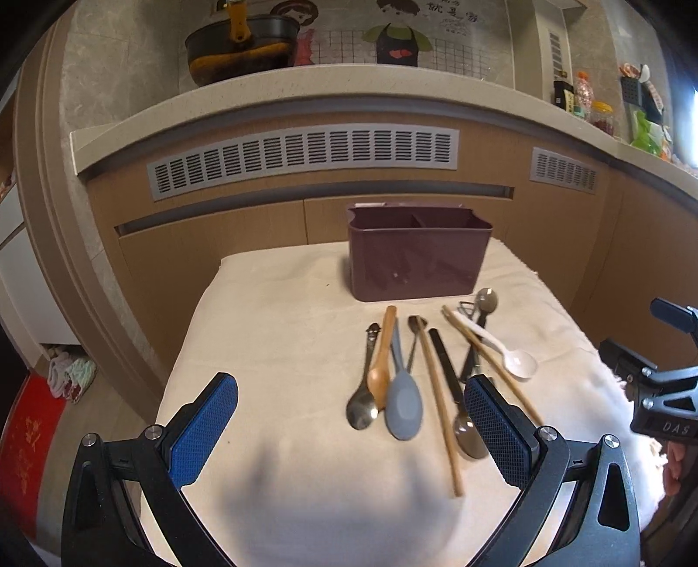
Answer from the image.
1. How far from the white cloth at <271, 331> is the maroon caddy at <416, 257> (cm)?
19.8
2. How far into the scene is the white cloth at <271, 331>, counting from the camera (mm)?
316
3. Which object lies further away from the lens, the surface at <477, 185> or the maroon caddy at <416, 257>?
surface at <477, 185>
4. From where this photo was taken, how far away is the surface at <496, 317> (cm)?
31.7
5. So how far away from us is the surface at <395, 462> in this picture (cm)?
18.5
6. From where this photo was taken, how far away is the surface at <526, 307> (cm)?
32.1
